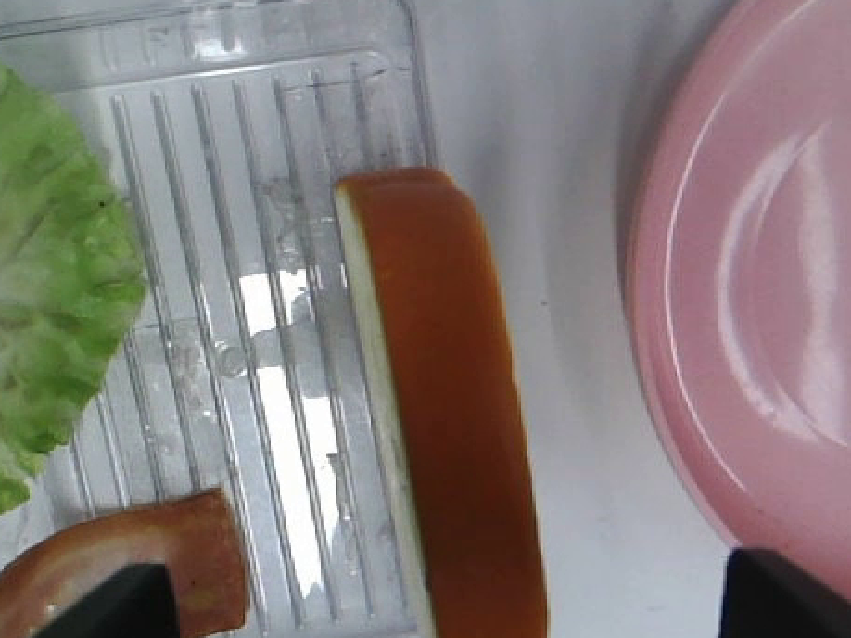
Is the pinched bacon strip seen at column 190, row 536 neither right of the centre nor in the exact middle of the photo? yes
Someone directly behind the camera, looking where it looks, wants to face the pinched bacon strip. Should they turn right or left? left
